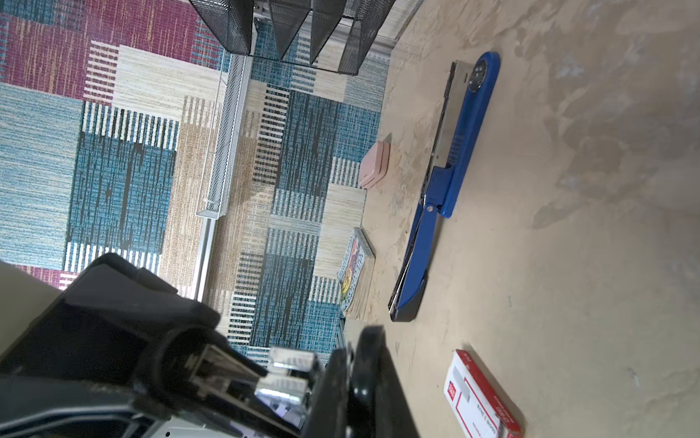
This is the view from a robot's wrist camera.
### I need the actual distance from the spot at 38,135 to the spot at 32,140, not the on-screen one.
16 mm

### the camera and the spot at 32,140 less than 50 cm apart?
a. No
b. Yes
a

